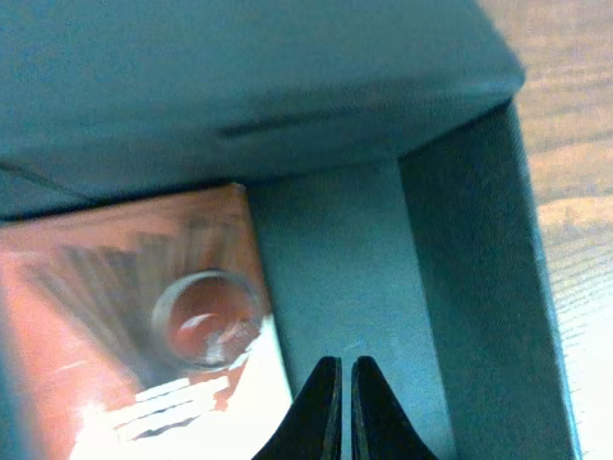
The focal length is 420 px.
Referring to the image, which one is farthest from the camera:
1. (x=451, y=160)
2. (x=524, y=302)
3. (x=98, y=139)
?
(x=451, y=160)

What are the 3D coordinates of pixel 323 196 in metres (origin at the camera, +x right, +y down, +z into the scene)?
(0.008, -0.014, 0.174)

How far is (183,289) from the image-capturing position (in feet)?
0.429

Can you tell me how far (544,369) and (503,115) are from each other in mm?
73

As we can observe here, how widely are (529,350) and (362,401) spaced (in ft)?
0.247

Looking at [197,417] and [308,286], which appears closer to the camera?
[197,417]

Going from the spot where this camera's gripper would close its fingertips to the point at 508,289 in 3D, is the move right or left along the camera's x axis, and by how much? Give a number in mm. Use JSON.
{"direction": "right", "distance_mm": 54}

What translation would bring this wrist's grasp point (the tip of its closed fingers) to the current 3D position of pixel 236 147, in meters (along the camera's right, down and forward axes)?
(-0.025, -0.055, 0.014)

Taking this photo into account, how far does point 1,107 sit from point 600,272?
9.72 inches

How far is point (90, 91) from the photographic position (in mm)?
85

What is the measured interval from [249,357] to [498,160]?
9.7 centimetres

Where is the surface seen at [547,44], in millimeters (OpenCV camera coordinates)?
(123, -95, 200)

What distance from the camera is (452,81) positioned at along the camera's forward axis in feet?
0.319

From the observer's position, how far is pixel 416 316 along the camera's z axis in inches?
7.13

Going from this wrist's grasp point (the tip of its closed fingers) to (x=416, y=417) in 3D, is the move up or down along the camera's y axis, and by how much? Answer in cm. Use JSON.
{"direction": "down", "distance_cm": 4.9}

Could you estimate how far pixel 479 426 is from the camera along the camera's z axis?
0.156 metres

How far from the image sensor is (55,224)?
12.7 cm

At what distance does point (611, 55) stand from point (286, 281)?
0.692 ft

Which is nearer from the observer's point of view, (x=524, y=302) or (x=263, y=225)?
(x=524, y=302)

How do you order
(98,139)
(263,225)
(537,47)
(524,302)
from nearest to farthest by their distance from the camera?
(98,139) → (524,302) → (263,225) → (537,47)

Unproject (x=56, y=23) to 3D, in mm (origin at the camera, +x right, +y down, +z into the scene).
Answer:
(-53, -44, 93)

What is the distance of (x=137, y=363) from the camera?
0.421 feet

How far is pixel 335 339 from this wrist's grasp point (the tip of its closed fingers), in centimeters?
8.0

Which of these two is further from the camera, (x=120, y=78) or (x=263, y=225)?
(x=263, y=225)

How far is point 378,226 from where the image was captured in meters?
0.178

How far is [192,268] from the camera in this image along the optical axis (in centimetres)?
13.2

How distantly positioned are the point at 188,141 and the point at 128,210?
45mm
